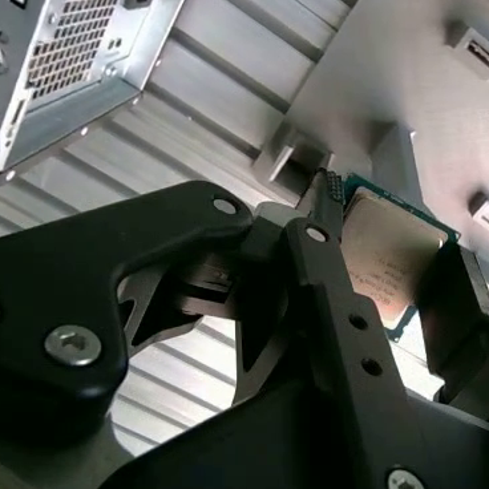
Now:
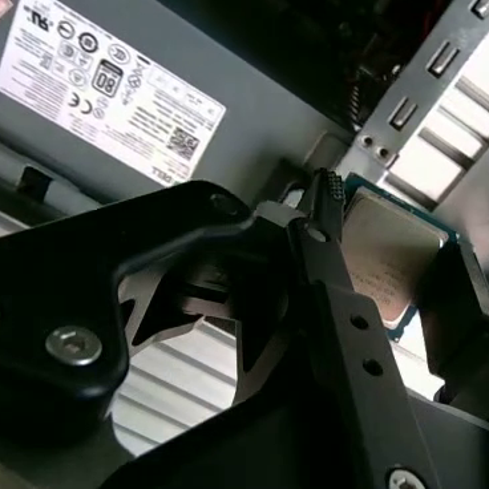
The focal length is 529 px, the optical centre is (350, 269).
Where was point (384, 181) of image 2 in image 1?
[232, 78]
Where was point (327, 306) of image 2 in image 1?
on the gripper
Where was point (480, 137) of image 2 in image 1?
[329, 25]
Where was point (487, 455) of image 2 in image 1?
on the gripper
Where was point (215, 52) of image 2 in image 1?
out of view
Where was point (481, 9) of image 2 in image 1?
out of view
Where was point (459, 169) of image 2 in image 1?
[310, 63]
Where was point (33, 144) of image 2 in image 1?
out of view
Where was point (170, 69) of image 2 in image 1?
out of view
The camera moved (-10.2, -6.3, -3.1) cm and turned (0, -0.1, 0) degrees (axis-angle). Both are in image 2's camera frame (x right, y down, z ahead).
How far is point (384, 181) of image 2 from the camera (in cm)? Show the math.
Match in image 1: (232, 78)
Lens distortion: small
With the camera's turn undone = (232, 78) rotated by (0, 0.1, 0) degrees = (233, 78)
Parallax in x = 233 - 384 = -151 px
Pixels from centre = 233 - 350 = -117 px
Depth = (focal length * move right - pixels from centre * move ahead) / parallax = (529 * (-10.2) - (-117) * (-3.1)) / (-151) = (-5395.8 - 362.7) / (-151) = -5758.5 / (-151) = 38.1 cm
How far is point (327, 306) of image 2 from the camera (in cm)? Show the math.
Match in image 1: it moves with the camera, so can't triangulate
Depth ≈ 9.1 cm
